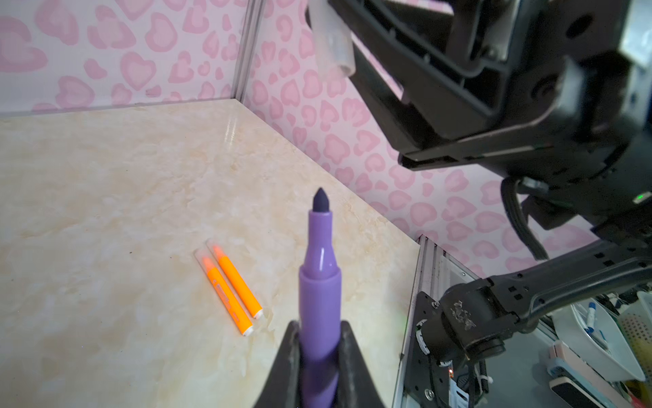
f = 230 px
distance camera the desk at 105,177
363 mm.
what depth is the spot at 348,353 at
68 mm.
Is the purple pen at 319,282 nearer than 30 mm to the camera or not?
No.
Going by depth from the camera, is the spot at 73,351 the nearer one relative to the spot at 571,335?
Yes.
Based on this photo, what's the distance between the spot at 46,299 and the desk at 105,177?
188 mm.
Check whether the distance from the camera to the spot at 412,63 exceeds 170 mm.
No.
